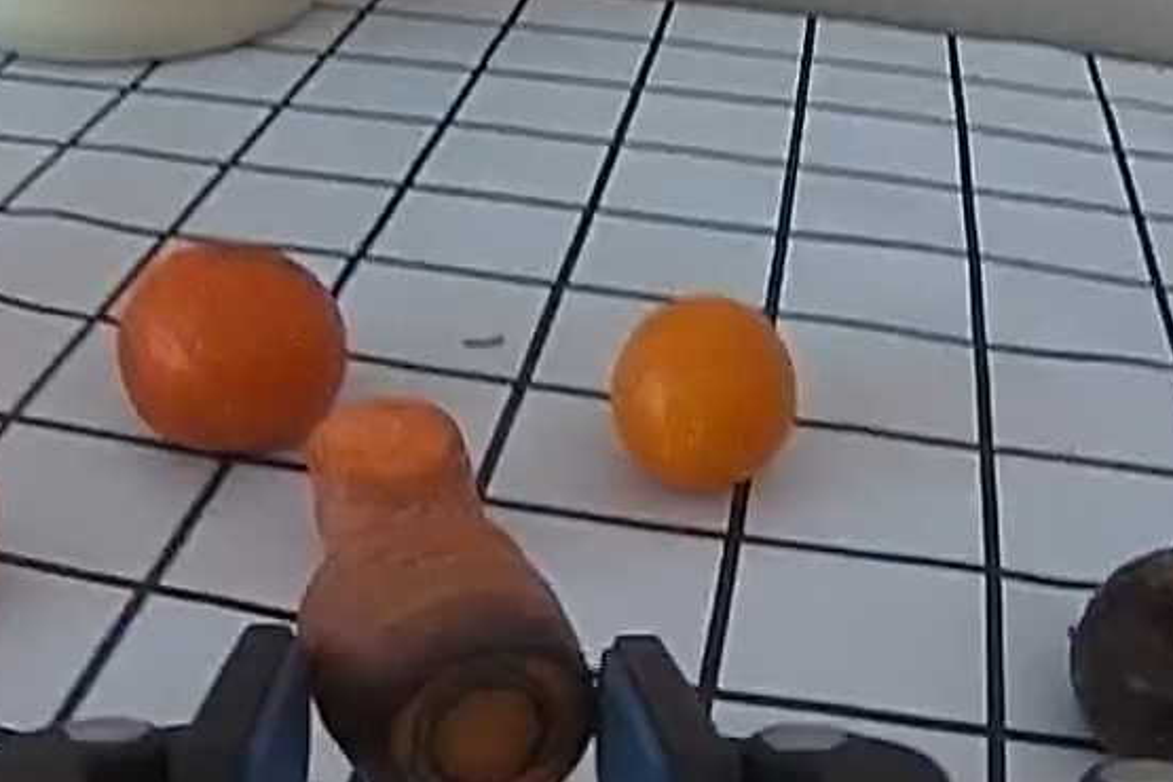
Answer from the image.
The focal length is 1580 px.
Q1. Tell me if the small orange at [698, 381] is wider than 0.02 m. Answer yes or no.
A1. yes

